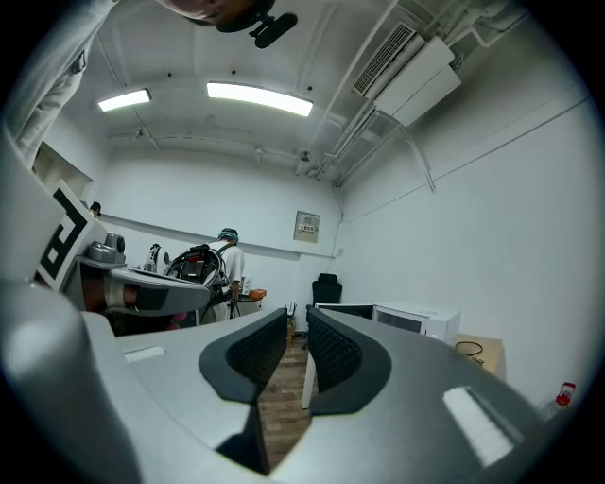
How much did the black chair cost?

The photo cannot show its price.

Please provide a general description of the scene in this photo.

The photo is a wide-angle view of an indoor room with pale walls, lit by elongated ceiling lights, with the dark-padded jaws of a gripper in the foreground. A person wearing a cap and carrying a backpack-like frame stands toward the left, near some equipment. A black chair and a white cabinet-like object are visible farther back, and an air-conditioning unit and pipes are mounted overhead.

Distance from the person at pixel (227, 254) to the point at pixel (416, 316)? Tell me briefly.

~1.24 meters

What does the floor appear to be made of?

The floor appears to be brown wood or a wood-look material.

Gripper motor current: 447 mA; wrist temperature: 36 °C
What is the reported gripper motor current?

447 mA

